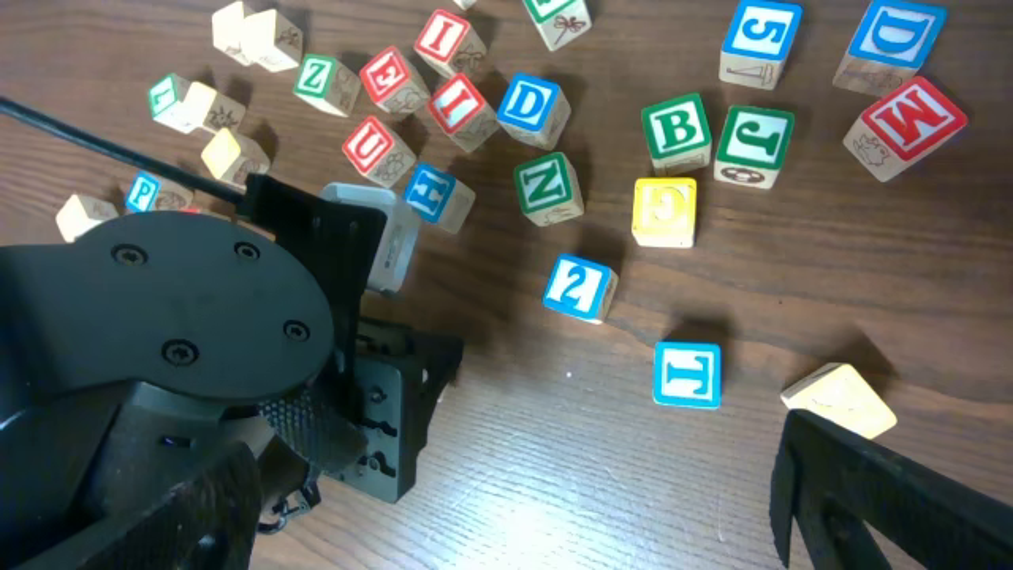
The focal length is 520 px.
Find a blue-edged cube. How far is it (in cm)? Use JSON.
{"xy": [437, 197], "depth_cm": 30.6}
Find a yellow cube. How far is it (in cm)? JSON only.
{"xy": [667, 195], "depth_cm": 26.0}
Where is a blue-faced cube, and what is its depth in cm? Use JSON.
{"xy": [687, 361], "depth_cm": 24.6}
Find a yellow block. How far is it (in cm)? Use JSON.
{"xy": [831, 393], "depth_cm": 22.4}
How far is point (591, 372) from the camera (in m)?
0.292
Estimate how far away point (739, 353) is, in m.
0.266
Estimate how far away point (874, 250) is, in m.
0.251
